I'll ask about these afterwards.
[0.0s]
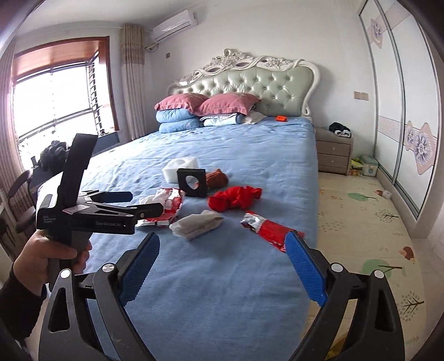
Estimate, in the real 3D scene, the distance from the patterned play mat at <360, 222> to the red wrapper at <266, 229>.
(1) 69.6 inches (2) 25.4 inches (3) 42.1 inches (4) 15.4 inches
3

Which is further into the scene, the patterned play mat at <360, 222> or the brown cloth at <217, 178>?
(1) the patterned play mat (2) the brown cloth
1

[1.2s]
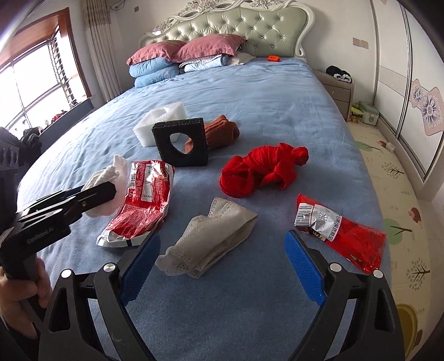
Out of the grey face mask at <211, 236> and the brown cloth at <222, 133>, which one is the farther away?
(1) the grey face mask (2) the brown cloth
2

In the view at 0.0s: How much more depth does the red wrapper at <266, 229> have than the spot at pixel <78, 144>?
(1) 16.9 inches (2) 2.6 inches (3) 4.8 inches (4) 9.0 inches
3

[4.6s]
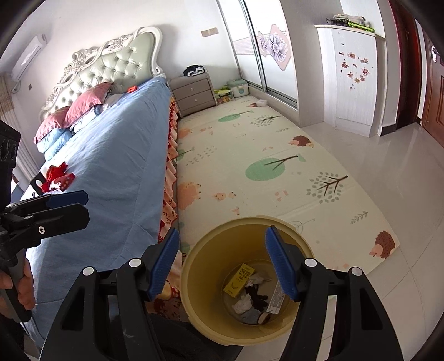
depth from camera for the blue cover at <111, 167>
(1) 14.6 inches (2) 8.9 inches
1

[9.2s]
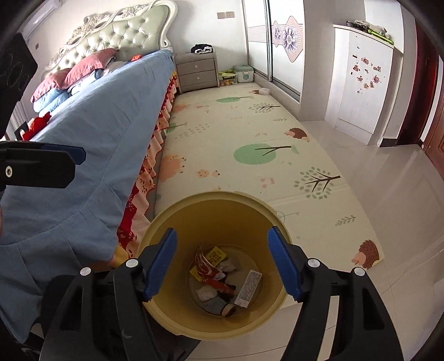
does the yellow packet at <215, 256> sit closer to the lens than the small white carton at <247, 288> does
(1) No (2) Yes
1

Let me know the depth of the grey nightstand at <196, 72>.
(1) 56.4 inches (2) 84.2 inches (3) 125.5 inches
1

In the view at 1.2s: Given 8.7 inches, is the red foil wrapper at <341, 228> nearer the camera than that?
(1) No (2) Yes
2

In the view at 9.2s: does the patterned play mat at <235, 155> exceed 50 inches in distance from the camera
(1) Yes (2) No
2

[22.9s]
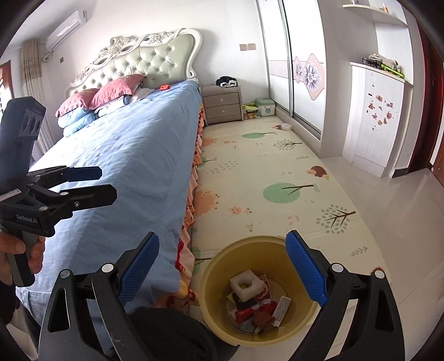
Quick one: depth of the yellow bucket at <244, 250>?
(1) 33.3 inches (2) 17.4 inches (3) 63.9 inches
2

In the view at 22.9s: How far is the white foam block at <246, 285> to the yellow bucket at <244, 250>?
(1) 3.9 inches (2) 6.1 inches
2

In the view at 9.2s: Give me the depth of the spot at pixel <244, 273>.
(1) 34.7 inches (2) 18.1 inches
2

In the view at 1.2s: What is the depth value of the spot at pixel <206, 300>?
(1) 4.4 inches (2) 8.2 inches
1

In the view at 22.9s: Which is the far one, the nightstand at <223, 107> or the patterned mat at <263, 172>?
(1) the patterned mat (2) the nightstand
2

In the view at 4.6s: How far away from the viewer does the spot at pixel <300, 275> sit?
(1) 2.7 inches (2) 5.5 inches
1

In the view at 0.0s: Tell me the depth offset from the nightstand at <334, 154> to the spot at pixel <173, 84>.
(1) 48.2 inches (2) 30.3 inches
2

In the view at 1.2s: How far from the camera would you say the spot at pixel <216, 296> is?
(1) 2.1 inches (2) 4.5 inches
2

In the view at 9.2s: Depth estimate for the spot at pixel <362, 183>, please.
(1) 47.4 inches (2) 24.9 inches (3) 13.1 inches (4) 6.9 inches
2

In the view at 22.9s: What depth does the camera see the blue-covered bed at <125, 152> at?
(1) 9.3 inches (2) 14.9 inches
2

